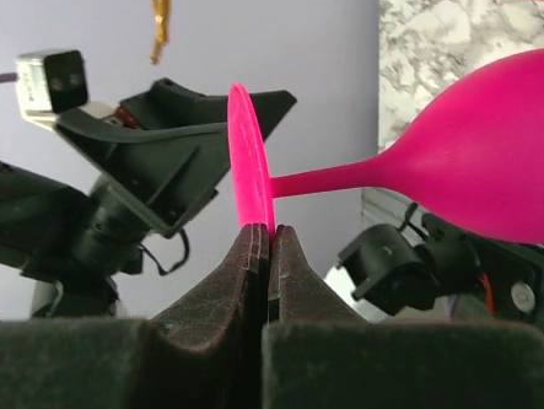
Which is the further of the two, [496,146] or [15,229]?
[15,229]

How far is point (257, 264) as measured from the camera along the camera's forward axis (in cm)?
11.0

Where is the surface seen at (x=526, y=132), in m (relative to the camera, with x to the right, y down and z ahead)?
(0.083, -0.024, 0.152)

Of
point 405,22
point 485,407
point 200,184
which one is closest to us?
point 485,407

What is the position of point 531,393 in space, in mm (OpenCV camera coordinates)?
(17, 12, 31)

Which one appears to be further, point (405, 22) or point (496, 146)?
point (405, 22)

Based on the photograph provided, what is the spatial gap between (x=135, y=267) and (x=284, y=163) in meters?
0.399

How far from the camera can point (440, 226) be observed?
1.941 ft

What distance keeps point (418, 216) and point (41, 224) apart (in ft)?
1.525

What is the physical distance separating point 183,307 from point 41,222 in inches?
12.76

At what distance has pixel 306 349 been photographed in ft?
0.110

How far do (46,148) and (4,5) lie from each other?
187 millimetres

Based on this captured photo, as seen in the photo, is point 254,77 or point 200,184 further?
point 254,77

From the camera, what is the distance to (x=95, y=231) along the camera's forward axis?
0.370 metres

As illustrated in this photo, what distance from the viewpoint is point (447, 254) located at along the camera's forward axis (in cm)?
52.0

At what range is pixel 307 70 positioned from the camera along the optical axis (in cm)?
73.2

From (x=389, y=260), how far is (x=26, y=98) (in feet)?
1.144

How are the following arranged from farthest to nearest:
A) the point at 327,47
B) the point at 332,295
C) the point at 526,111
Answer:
the point at 327,47
the point at 526,111
the point at 332,295

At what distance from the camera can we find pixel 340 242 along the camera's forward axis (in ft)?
2.761

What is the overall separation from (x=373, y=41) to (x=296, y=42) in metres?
0.129

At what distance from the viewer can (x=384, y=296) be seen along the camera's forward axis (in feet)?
1.616

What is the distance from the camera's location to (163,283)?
0.774 meters

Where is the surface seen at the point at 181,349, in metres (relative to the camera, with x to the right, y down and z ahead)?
(-0.008, 0.012, 0.042)
